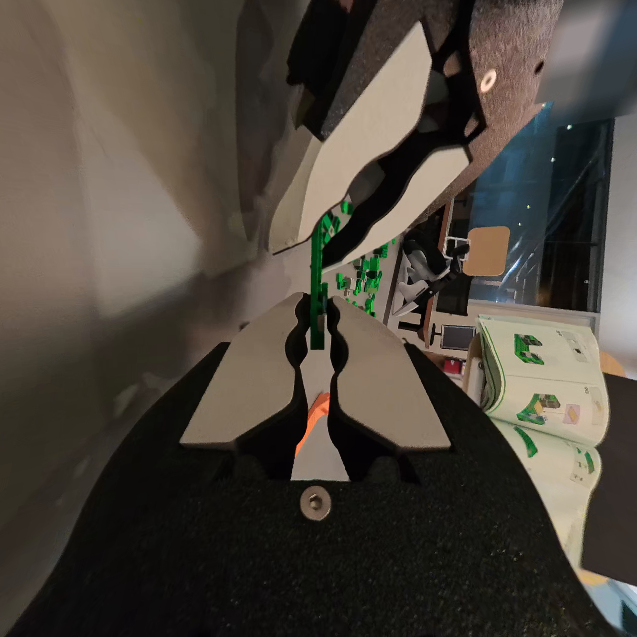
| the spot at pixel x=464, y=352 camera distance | 127.1 in. |
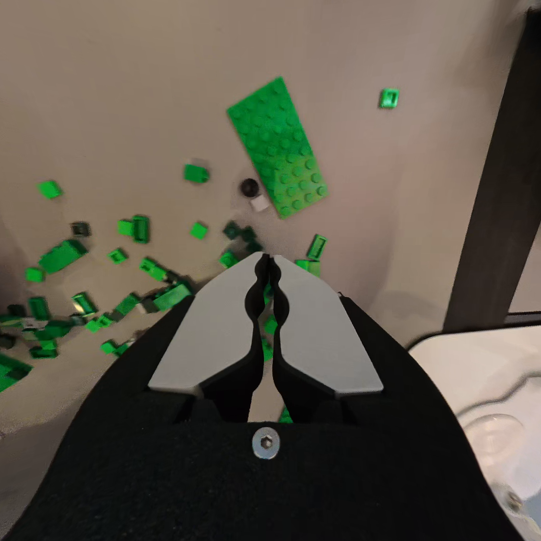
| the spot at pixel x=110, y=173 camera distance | 5.4 in. |
